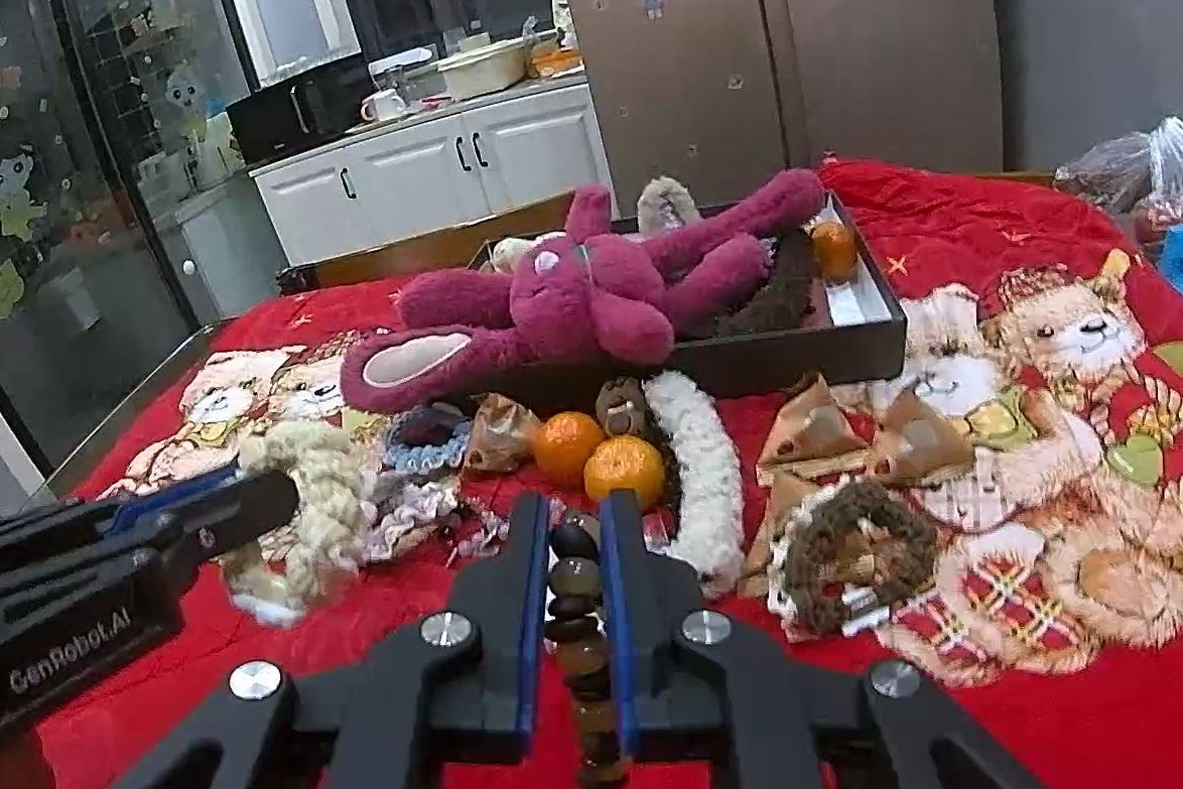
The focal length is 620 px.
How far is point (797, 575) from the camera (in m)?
0.20
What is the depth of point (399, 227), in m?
2.00
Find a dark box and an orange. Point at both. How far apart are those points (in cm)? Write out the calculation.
Dark box: pixel (856, 352), depth ≈ 32.2 cm
Orange: pixel (627, 462), depth ≈ 29.4 cm
Gap across the image ≈ 14.2 cm
Depth gap = 32.2 - 29.4 = 2.8 cm
Straight-line distance = √(gap across the image² + depth gap²) = √(14.2² + 2.8²) = 14.5 cm
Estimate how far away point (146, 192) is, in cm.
166.2
